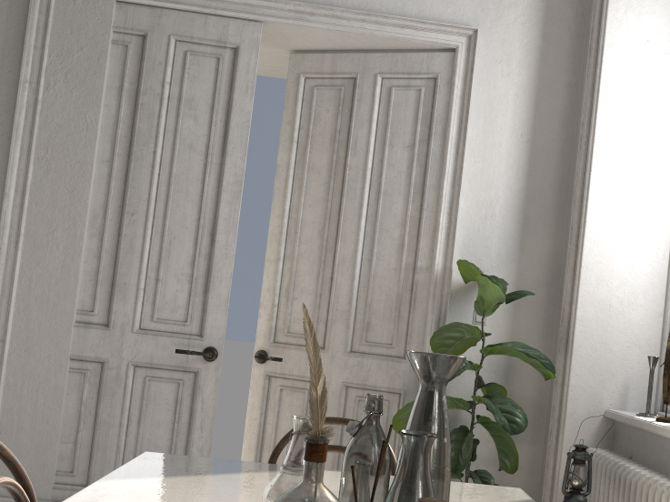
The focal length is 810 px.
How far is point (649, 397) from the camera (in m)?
3.778
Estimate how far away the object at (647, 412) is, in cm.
394.6
